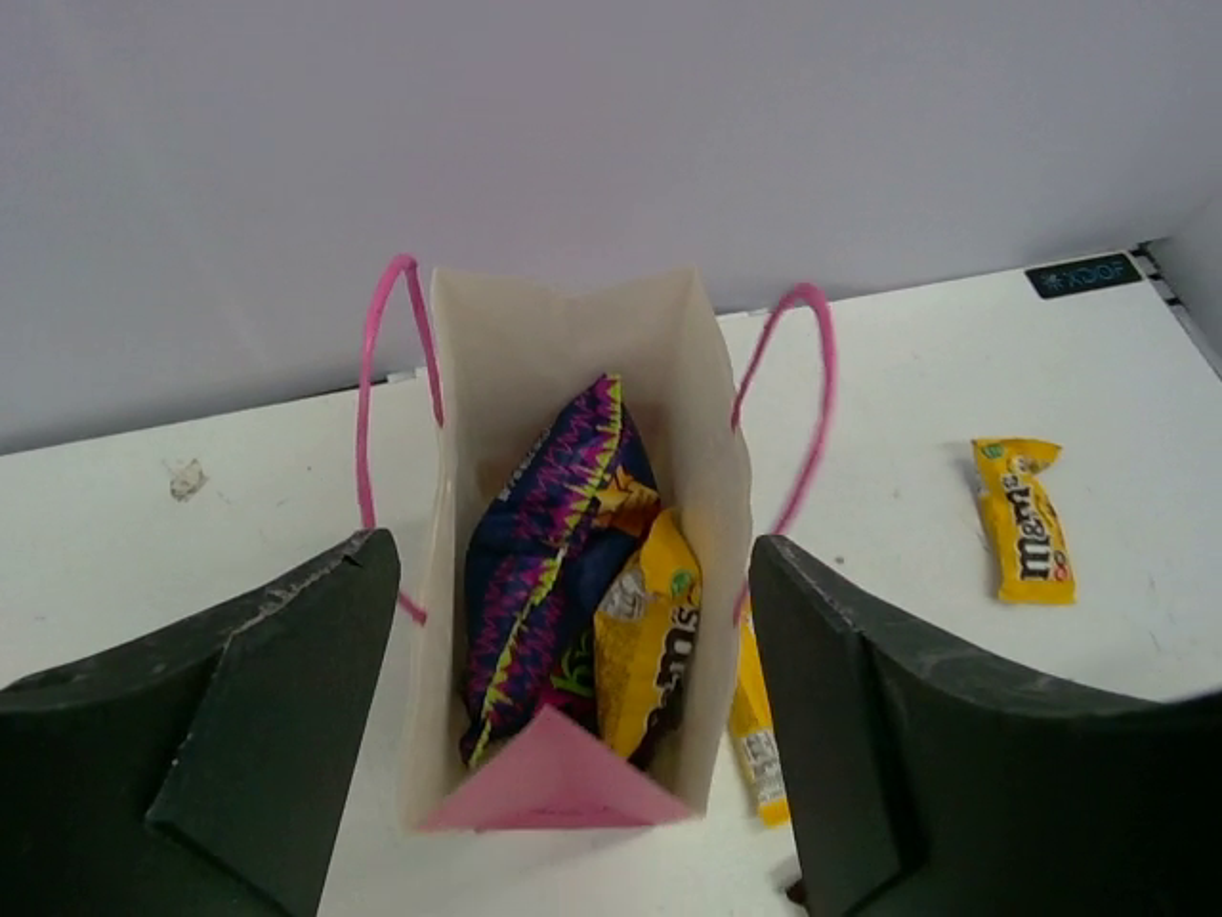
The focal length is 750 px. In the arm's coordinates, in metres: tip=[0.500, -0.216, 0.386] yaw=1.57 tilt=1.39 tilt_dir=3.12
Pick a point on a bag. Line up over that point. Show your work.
Bag: at (524, 344)
Going straight down, the gripper lands at: (538, 775)
Gap right in the image ≈ -0.016 m
Gap up in the image ≈ 0.151 m
Image right, in the arm's axes = (cos(yaw), sin(yaw)) = (cos(1.57), sin(1.57)) = (0.001, 1.000)
Image up, in the arm's axes = (-sin(yaw), cos(yaw)) = (-1.000, 0.001)
Move = gap right × image right + gap up × image up = -0.016 × (0.001, 1.000) + 0.151 × (-1.000, 0.001) = (-0.151, -0.016) m
Goal = tip + move = (0.500, -0.216) + (-0.151, -0.016) = (0.349, -0.232) m
Length of the move = √((-0.151)² + (-0.016)²) = 0.152 m
Already lined up (within 0.02 m)? 0.152 ≥ 0.02, so no
